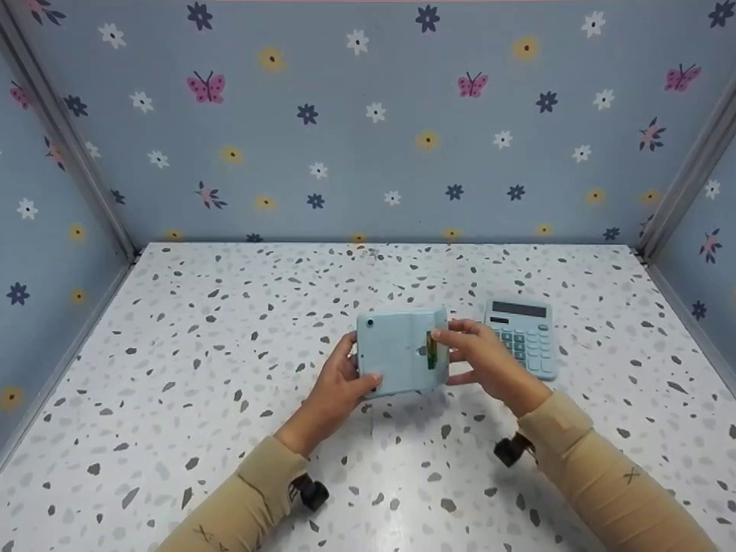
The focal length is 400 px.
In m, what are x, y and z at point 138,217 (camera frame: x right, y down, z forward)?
(-0.499, -0.128, 0.911)

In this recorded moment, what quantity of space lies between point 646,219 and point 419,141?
564 mm

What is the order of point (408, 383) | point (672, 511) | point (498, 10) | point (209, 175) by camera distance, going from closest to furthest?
point (672, 511) < point (408, 383) < point (498, 10) < point (209, 175)

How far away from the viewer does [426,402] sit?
632 millimetres

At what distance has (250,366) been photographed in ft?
2.27

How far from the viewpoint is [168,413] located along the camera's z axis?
0.64 m

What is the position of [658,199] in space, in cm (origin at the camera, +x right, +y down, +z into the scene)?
(63.5, -16.7, 84.9)

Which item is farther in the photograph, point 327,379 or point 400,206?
point 400,206

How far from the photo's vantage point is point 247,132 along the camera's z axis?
77.7cm

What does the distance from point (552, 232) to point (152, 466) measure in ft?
2.90

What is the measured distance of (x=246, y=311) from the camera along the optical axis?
78.4 centimetres

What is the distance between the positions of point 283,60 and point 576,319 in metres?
0.70

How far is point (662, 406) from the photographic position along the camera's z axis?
618 millimetres

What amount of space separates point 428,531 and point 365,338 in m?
0.26

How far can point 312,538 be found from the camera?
502 mm

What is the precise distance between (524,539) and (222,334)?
0.57m

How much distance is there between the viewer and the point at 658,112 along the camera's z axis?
28.70 inches

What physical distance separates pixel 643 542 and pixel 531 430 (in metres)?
0.14

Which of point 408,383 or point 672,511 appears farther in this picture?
point 408,383

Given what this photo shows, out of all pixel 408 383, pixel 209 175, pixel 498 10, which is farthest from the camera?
pixel 209 175

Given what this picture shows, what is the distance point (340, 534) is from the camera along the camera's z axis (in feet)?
1.66

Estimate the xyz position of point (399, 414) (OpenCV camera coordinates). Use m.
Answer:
(0.049, 0.214, 0.621)

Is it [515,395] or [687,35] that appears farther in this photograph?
[687,35]
